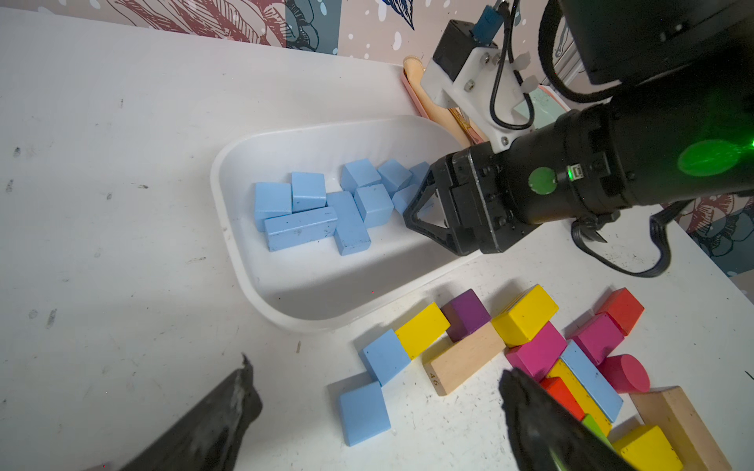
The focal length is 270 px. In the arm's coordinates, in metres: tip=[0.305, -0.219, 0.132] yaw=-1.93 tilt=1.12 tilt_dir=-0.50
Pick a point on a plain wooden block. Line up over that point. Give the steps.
Plain wooden block: at (459, 362)
Going straight down, the gripper lands at: (325, 408)
Error right in the picture ≈ 0.105 m
Error up in the picture ≈ 0.032 m
Picture right, in the arm's axes = (cos(yaw), sin(yaw)) = (cos(-1.93), sin(-1.93)) = (-0.352, -0.936)
Picture up, in the arm's axes = (-sin(yaw), cos(yaw)) = (0.936, -0.352)
Move = error right × picture right + error up × picture up = 0.105 × (-0.352, -0.936) + 0.032 × (0.936, -0.352) = (-0.007, -0.110) m
Target = tip + move = (0.305, -0.219) + (-0.007, -0.110) = (0.298, -0.329) m
Distance to move = √((-0.007)² + (-0.110)²) = 0.110 m
Lined up before the move (within 0.02 m)? 0.110 ≥ 0.02, so no
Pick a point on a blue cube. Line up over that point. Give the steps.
Blue cube: at (365, 417)
Going straight down, the gripper lands at: (325, 408)
Error right in the picture ≈ 0.026 m
Error up in the picture ≈ -0.005 m
Picture right, in the arm's axes = (cos(yaw), sin(yaw)) = (cos(-1.93), sin(-1.93)) = (-0.352, -0.936)
Picture up, in the arm's axes = (-sin(yaw), cos(yaw)) = (0.936, -0.352)
Move = error right × picture right + error up × picture up = 0.026 × (-0.352, -0.936) + (-0.005) × (0.936, -0.352) = (-0.014, -0.023) m
Target = tip + move = (0.305, -0.219) + (-0.014, -0.023) = (0.291, -0.242) m
Distance to move = √((-0.014)² + (-0.023)²) = 0.027 m
Lined up before the move (within 0.02 m)? 0.027 ≥ 0.02, so no
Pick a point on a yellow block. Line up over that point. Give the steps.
Yellow block: at (425, 327)
Going straight down, the gripper lands at: (325, 408)
Error right in the picture ≈ 0.077 m
Error up in the picture ≈ 0.056 m
Picture right, in the arm's axes = (cos(yaw), sin(yaw)) = (cos(-1.93), sin(-1.93)) = (-0.352, -0.936)
Picture up, in the arm's axes = (-sin(yaw), cos(yaw)) = (0.936, -0.352)
Move = error right × picture right + error up × picture up = 0.077 × (-0.352, -0.936) + 0.056 × (0.936, -0.352) = (0.025, -0.092) m
Target = tip + move = (0.305, -0.219) + (0.025, -0.092) = (0.330, -0.311) m
Distance to move = √(0.025² + (-0.092)²) = 0.095 m
Lined up before the move (within 0.02 m)? 0.095 ≥ 0.02, so no
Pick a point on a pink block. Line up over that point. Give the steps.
Pink block: at (532, 357)
Going straight down, the gripper lands at: (325, 408)
Error right in the picture ≈ 0.180 m
Error up in the picture ≈ 0.039 m
Picture right, in the arm's axes = (cos(yaw), sin(yaw)) = (cos(-1.93), sin(-1.93)) = (-0.352, -0.936)
Picture up, in the arm's axes = (-sin(yaw), cos(yaw)) = (0.936, -0.352)
Move = error right × picture right + error up × picture up = 0.180 × (-0.352, -0.936) + 0.039 × (0.936, -0.352) = (-0.027, -0.182) m
Target = tip + move = (0.305, -0.219) + (-0.027, -0.182) = (0.278, -0.401) m
Distance to move = √((-0.027)² + (-0.182)²) = 0.184 m
Lined up before the move (within 0.02 m)? 0.184 ≥ 0.02, so no
